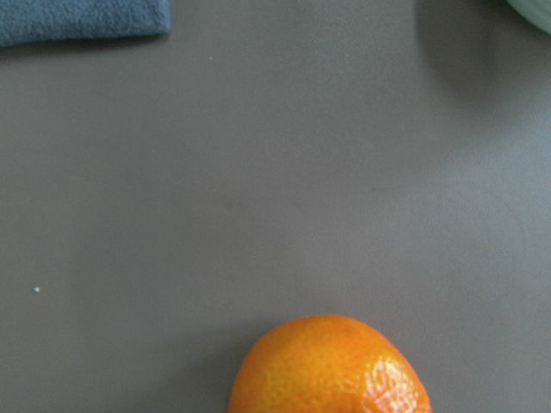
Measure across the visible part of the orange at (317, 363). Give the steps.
Physical size ≈ 5.8 cm
Endpoints: (242, 363), (409, 363)
Apparent size = 409 - 242 = 167 px
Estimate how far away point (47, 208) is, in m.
0.181
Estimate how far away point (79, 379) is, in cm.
17.5
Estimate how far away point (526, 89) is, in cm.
18.7
